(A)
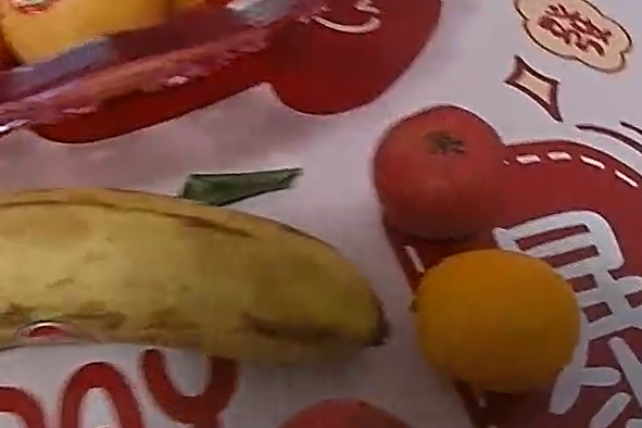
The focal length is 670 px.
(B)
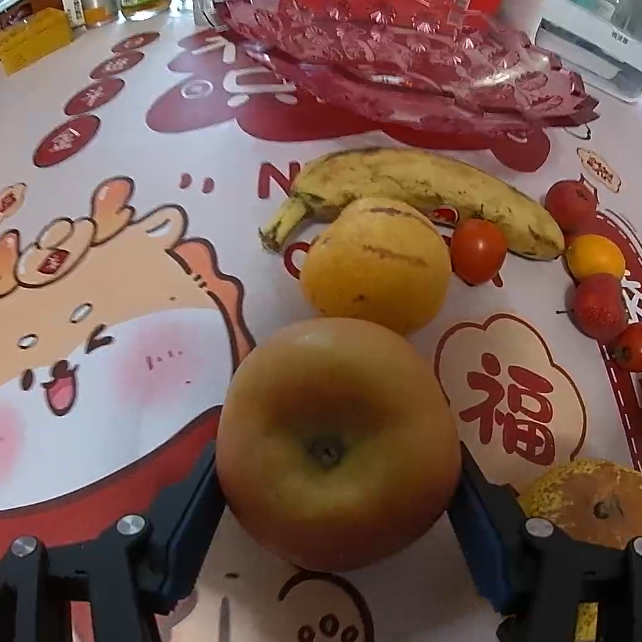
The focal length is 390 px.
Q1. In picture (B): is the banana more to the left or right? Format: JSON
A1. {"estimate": "right"}

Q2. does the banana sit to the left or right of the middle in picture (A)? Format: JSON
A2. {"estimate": "left"}

